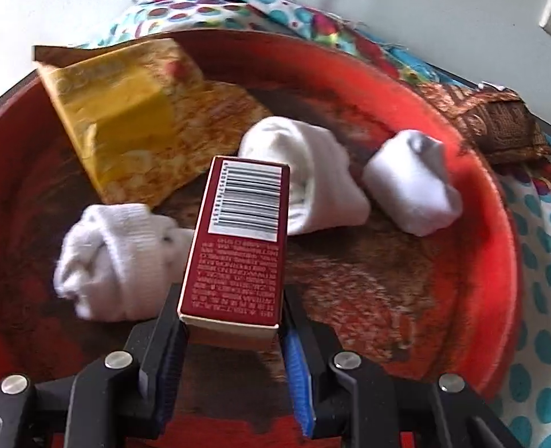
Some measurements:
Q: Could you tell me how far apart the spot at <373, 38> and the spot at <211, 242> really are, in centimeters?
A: About 33.6 centimeters apart.
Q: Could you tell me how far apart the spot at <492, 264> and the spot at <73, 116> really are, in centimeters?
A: About 25.2 centimeters apart.
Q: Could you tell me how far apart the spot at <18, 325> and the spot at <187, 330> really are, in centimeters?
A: About 10.2 centimeters apart.
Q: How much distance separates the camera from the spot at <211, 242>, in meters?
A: Depth: 0.103 meters.
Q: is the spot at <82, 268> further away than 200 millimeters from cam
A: Nope.
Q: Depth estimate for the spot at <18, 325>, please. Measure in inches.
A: About 5.1 inches.
